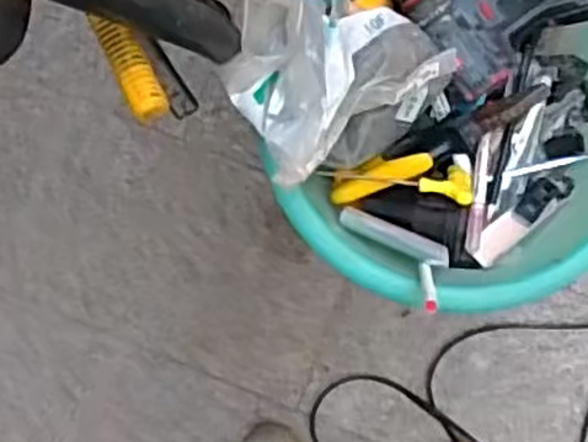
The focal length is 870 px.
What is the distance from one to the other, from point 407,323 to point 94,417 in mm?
466

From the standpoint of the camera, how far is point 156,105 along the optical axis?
54.1 centimetres

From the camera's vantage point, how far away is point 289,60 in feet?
2.09

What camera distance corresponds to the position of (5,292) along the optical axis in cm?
129.8

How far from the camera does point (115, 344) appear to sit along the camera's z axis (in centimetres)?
128.8

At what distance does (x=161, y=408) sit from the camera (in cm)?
127.9

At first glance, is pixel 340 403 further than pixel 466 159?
Yes

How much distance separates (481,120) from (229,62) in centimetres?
21.6

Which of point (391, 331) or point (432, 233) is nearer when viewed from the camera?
point (432, 233)

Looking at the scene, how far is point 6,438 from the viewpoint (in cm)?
127.9

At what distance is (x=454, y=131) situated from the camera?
2.325ft

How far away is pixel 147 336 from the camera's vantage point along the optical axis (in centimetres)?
128.5

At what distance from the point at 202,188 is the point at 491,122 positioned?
2.169 ft

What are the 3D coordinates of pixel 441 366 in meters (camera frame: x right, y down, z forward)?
(0.206, 0.202, 1.234)

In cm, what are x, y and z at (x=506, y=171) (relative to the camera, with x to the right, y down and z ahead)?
(18.5, -4.3, 75.4)

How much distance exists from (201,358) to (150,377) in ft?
0.26

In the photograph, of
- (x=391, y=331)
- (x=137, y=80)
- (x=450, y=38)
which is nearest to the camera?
(x=137, y=80)

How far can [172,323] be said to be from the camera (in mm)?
1279

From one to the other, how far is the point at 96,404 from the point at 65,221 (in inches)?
10.51

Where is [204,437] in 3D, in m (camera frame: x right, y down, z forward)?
(-0.124, 0.303, 1.262)

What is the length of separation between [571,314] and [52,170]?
30.57 inches

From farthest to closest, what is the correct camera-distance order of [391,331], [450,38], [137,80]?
[391,331], [450,38], [137,80]

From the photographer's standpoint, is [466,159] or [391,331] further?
[391,331]
